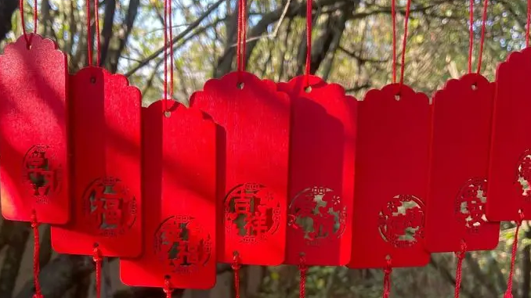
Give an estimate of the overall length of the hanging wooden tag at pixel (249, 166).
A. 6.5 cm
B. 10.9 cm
B. 10.9 cm
